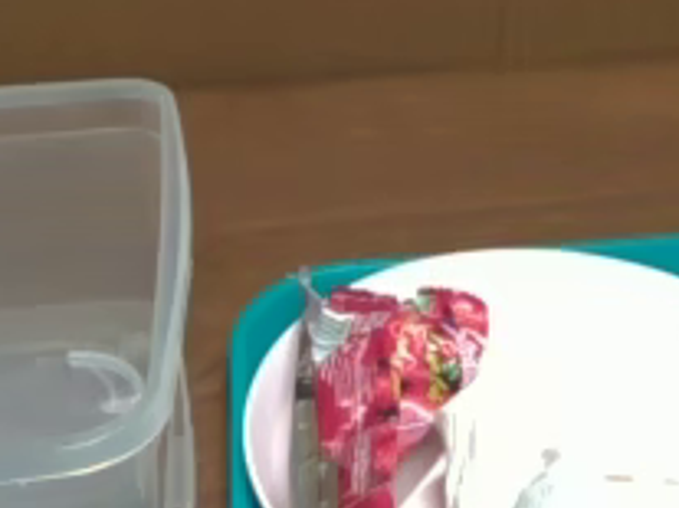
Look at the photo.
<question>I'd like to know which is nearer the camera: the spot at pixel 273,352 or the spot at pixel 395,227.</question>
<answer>The spot at pixel 273,352</answer>
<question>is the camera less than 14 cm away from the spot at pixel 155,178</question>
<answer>No</answer>
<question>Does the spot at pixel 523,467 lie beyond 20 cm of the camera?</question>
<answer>Yes</answer>
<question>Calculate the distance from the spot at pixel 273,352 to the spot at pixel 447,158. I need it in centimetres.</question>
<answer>20.4 cm</answer>
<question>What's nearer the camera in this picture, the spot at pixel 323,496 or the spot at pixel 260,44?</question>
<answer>The spot at pixel 323,496</answer>
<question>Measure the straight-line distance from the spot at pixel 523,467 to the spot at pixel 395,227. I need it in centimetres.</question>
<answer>17.9 cm</answer>
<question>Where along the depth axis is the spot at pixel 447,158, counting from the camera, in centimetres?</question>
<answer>53.0 cm</answer>
